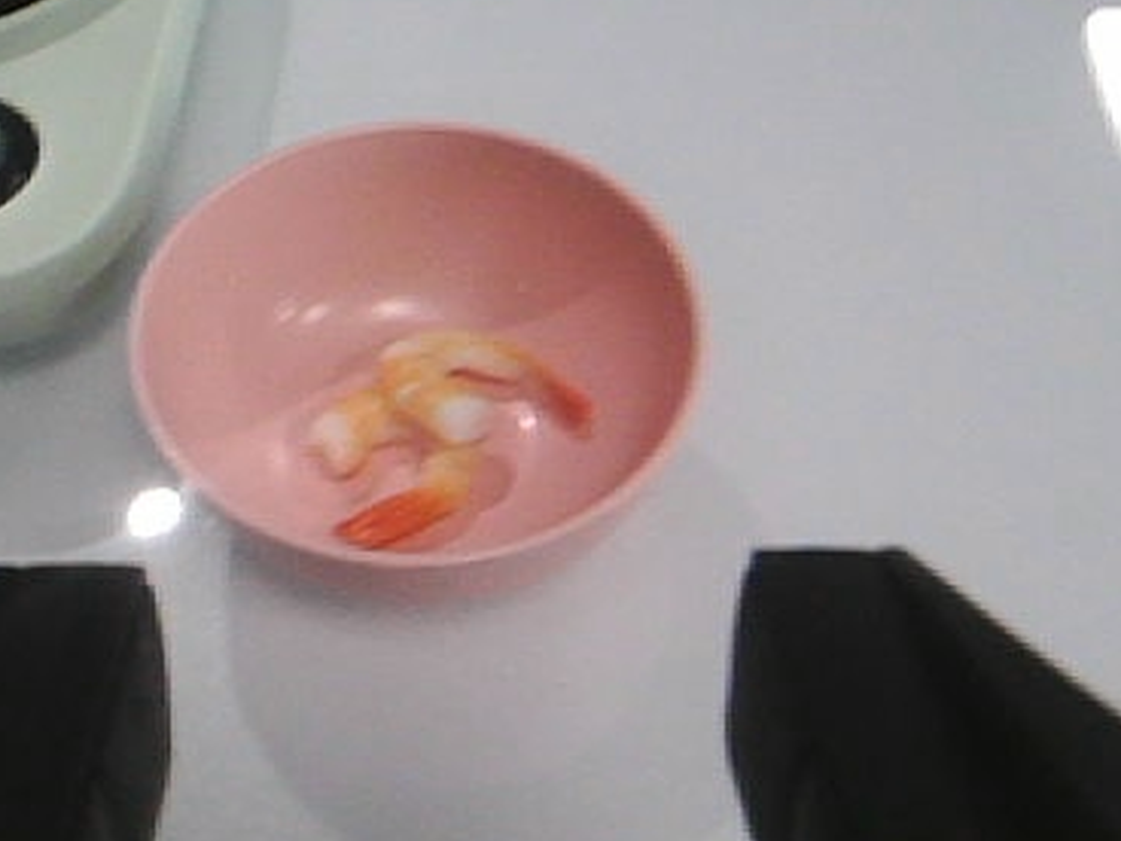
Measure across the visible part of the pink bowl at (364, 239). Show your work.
Real size ≈ 12.9 cm
Opposite edges: (132, 345), (699, 345)
Size in pixels = 699 - 132 = 567 px
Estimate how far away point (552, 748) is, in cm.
33.5
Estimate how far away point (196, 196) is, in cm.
45.4
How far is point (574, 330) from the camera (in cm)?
38.8
